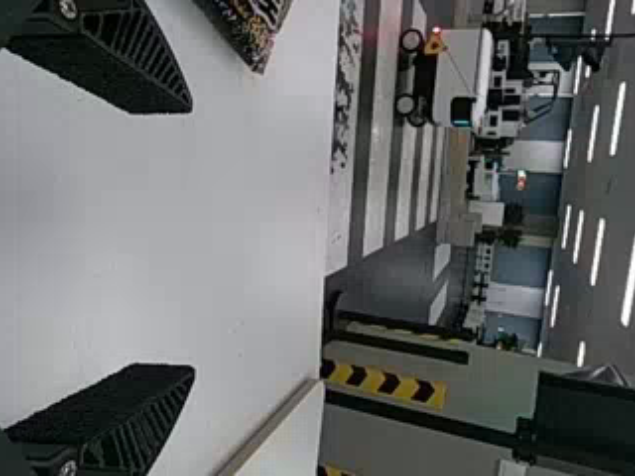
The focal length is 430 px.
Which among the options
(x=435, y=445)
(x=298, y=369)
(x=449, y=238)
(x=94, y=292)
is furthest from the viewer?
(x=449, y=238)

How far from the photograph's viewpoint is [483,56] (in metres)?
3.15

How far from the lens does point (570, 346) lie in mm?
8543

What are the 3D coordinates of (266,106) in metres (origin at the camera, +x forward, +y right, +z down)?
(0.459, -0.052, -0.139)

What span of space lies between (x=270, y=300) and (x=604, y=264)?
8084mm

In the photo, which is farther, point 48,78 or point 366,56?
point 366,56

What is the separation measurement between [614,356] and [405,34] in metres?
5.28

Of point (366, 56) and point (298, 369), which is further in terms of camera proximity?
point (366, 56)

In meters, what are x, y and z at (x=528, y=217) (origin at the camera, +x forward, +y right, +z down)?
(11.654, 5.951, -0.587)

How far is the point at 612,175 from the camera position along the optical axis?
707.7 cm

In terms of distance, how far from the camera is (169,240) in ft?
1.16

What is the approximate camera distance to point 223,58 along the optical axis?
38.7 centimetres

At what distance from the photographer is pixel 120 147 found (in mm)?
301

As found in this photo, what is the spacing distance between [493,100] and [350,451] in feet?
25.29

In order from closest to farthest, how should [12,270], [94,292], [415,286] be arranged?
[12,270]
[94,292]
[415,286]

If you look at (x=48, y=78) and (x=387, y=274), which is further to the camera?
(x=387, y=274)

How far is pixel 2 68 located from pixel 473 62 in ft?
11.23

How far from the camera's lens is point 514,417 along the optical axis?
2.01 meters

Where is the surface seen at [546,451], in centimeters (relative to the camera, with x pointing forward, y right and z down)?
(129.0, 71.9, 67.2)

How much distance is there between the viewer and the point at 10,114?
0.784 feet

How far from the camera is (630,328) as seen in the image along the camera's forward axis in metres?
5.23

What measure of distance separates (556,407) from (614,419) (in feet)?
0.56

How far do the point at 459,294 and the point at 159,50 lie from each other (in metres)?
11.91
